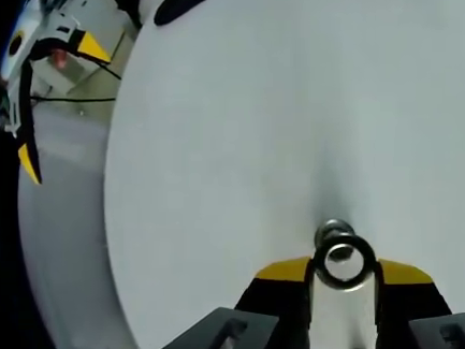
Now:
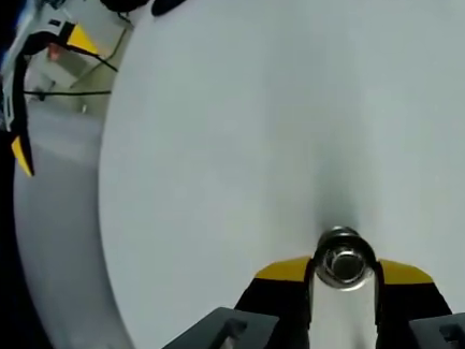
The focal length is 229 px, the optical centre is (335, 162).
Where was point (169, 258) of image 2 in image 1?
[174, 257]
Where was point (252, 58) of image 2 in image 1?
[253, 69]
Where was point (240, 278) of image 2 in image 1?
[239, 278]
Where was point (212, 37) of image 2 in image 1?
[213, 47]
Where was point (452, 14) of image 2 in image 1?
[442, 23]
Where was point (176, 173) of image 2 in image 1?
[182, 177]
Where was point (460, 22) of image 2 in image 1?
[449, 31]
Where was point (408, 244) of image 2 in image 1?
[400, 241]
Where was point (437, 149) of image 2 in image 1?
[426, 153]
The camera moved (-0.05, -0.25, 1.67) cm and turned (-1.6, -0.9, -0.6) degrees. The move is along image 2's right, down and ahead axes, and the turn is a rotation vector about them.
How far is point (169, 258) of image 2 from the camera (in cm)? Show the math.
Same point in image 1: (174, 257)
Lens distortion: too large to triangulate
Depth by eye ≈ 16.5 cm
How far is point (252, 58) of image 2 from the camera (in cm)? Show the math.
Same point in image 1: (253, 69)
Lens distortion: too large to triangulate
Depth by eye ≈ 20.8 cm
